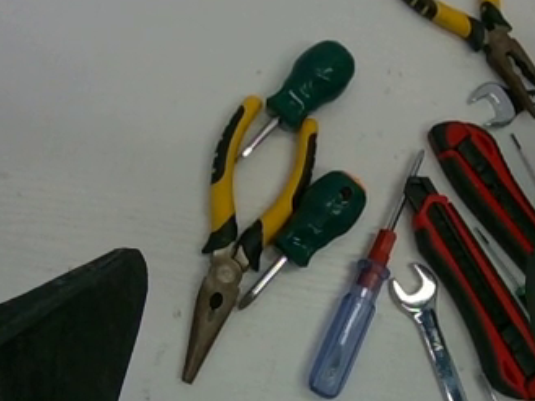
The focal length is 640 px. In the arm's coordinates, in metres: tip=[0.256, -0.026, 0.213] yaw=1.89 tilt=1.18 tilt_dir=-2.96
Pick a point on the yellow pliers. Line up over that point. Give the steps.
Yellow pliers: pixel (487, 33)
Going straight down, the gripper lands at: (225, 322)
Error right in the image ≈ 0.165 m
Error up in the image ≈ 0.199 m
Image right, in the arm's axes = (cos(yaw), sin(yaw)) = (cos(1.89), sin(1.89)) = (-0.314, 0.949)
Image up, in the arm's axes = (-sin(yaw), cos(yaw)) = (-0.949, -0.314)
Move = error right * image right + error up * image up = 0.165 * (-0.314, 0.949) + 0.199 * (-0.949, -0.314) = (-0.241, 0.094) m
New position = tip + move = (0.256, -0.026) + (-0.241, 0.094) = (0.015, 0.068) m
Length of the move = sqrt((-0.241)^2 + 0.094^2) = 0.259 m
Lined up before moving (within 0.02 m)? 0.259 >= 0.02, so no
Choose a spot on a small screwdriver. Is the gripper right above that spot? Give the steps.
Small screwdriver: pixel (334, 361)
Going straight down, the gripper lands at: (225, 322)
Error right in the image ≈ 0.060 m
Error up in the image ≈ -0.020 m
Image right, in the arm's axes = (cos(yaw), sin(yaw)) = (cos(1.89), sin(1.89)) = (-0.314, 0.949)
Image up, in the arm's axes = (-sin(yaw), cos(yaw)) = (-0.949, -0.314)
Move = error right * image right + error up * image up = 0.060 * (-0.314, 0.949) + (-0.020) * (-0.949, -0.314) = (0.000, 0.063) m
New position = tip + move = (0.256, -0.026) + (0.000, 0.063) = (0.256, 0.037) m
Length of the move = sqrt(0.000^2 + 0.063^2) = 0.063 m
Lined up (within 0.02 m)? 0.063 >= 0.02, so no
